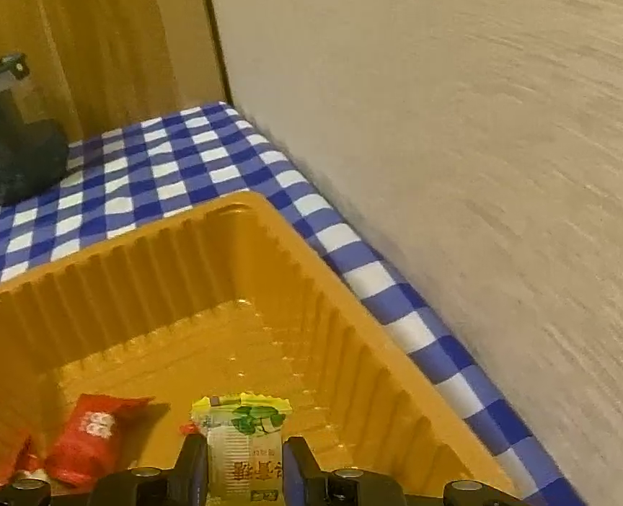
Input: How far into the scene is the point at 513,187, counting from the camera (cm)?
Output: 23.1
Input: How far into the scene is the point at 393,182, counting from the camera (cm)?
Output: 34.7
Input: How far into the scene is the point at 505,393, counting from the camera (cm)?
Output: 27.8
